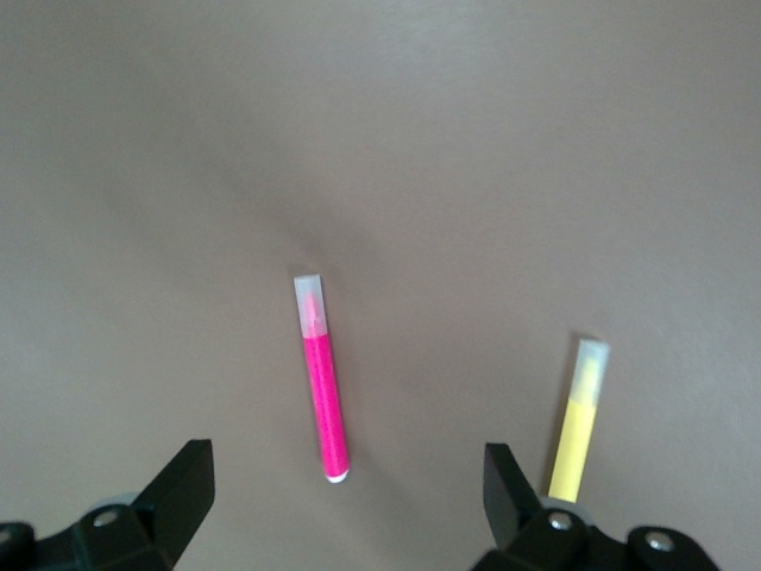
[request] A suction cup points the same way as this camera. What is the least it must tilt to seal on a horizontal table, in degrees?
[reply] about 15 deg
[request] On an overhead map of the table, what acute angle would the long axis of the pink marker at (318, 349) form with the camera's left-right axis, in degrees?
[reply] about 82 deg
